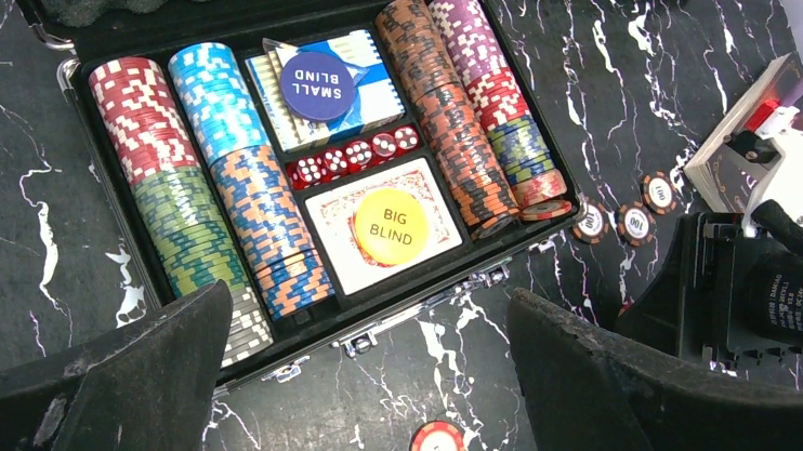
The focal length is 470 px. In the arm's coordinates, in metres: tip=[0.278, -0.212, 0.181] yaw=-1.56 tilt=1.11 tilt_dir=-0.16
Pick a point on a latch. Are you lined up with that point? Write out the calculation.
Latch: pixel (359, 341)
Going straight down, the gripper lands at: (295, 317)
Error right in the image ≈ 0.039 m
Error up in the image ≈ -0.013 m
Image right, in the arm's axes = (cos(yaw), sin(yaw)) = (cos(-1.56), sin(-1.56)) = (0.011, -1.000)
Image up, in the arm's axes = (-sin(yaw), cos(yaw)) = (1.000, 0.011)
Move = error right × image right + error up × image up = 0.039 × (0.011, -1.000) + (-0.013) × (1.000, 0.011) = (-0.013, -0.039) m
Target = tip + move = (0.278, -0.212) + (-0.013, -0.039) = (0.265, -0.251) m
Length of the move = √((-0.013)² + (-0.039)²) = 0.041 m
Lined up (within 0.02 m)? 0.041 ≥ 0.02, so no
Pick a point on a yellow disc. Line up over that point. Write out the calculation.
Yellow disc: pixel (392, 222)
Going straight down, the gripper lands at: (295, 317)
Error right in the image ≈ 0.059 m
Error up in the image ≈ 0.060 m
Image right, in the arm's axes = (cos(yaw), sin(yaw)) = (cos(-1.56), sin(-1.56)) = (0.011, -1.000)
Image up, in the arm's axes = (-sin(yaw), cos(yaw)) = (1.000, 0.011)
Move = error right × image right + error up × image up = 0.059 × (0.011, -1.000) + 0.060 × (1.000, 0.011) = (0.061, -0.058) m
Target = tip + move = (0.278, -0.212) + (0.061, -0.058) = (0.339, -0.270) m
Length of the move = √(0.061² + (-0.058)²) = 0.084 m
Lined up to begin with (within 0.02 m)? 0.084 ≥ 0.02, so no
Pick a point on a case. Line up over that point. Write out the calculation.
Case: pixel (299, 13)
Going straight down, the gripper lands at: (295, 317)
Error right in the image ≈ -0.005 m
Error up in the image ≈ 0.194 m
Image right, in the arm's axes = (cos(yaw), sin(yaw)) = (cos(-1.56), sin(-1.56)) = (0.011, -1.000)
Image up, in the arm's axes = (-sin(yaw), cos(yaw)) = (1.000, 0.011)
Move = error right × image right + error up × image up = -0.005 × (0.011, -1.000) + 0.194 × (1.000, 0.011) = (0.194, 0.007) m
Target = tip + move = (0.278, -0.212) + (0.194, 0.007) = (0.472, -0.205) m
Length of the move = √(0.194² + 0.007²) = 0.194 m
Lined up to begin with (within 0.02 m)? 0.194 ≥ 0.02, so no
